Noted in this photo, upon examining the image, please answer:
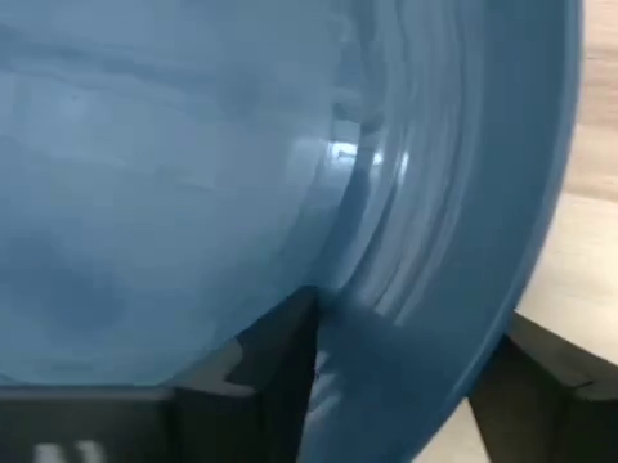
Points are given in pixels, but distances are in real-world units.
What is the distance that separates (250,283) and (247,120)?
0.044m

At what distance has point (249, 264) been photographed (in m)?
0.115

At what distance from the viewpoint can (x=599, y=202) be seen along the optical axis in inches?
3.92

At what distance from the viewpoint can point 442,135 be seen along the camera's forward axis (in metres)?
0.096

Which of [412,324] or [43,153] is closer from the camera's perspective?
[412,324]

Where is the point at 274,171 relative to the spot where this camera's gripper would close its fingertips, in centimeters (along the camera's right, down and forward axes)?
(-2.8, -3.5, 0.4)

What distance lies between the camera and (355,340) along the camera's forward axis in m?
0.100

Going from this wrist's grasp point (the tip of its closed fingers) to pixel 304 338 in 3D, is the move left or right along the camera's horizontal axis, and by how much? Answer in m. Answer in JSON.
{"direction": "left", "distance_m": 0.020}

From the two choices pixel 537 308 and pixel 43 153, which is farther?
pixel 43 153

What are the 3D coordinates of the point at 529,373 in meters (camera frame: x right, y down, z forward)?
(0.036, 0.023, 0.064)

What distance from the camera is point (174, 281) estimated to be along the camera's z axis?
0.393ft

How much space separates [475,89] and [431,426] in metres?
0.073

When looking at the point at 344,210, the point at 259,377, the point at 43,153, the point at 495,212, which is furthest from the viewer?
the point at 43,153

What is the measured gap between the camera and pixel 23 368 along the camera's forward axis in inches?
5.17

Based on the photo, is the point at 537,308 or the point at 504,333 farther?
the point at 537,308

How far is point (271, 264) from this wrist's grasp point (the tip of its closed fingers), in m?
0.032

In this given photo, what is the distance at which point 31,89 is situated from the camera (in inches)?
5.02

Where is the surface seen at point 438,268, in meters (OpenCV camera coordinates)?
(0.029, 0.008, 0.091)

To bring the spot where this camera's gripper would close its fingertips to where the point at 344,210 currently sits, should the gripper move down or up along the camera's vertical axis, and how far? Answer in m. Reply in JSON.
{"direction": "up", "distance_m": 0.025}

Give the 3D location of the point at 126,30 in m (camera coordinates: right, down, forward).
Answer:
(-0.050, -0.056, 0.119)

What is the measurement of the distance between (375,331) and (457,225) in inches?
1.23

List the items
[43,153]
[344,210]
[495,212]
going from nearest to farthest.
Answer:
1. [495,212]
2. [344,210]
3. [43,153]

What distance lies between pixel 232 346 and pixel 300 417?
26 millimetres

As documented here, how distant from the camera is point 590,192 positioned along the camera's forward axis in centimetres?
10.0

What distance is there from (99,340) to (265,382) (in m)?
0.085

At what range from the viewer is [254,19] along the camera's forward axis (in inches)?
4.36

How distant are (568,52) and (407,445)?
8.6cm
